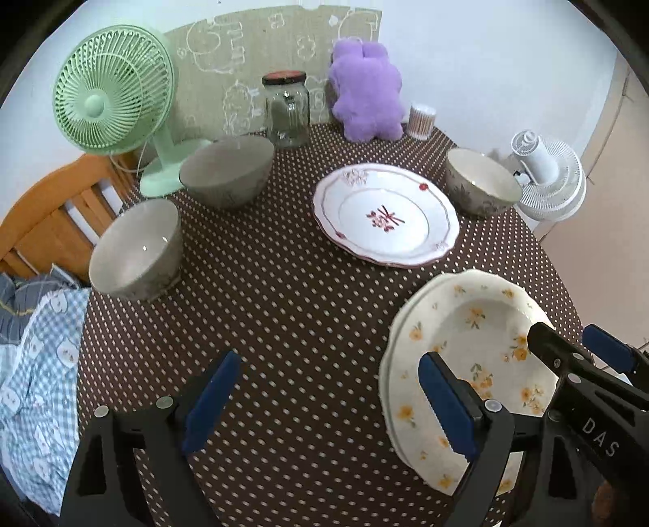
Query: Determine whether point (418, 345) is positioned at a distance of less than 40 cm from the camera. Yes or no?
Result: Yes
Query: In this picture, how far from the camera is the dotted worktop near (283, 304)? Roughly is fine. Write missing for anything that's not in the picture.
Result: Around 24 cm
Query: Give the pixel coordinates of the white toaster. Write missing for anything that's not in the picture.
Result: missing
Query: Relative to the camera, is point (374, 236) farther off than point (194, 97)? Yes or no?
Result: No
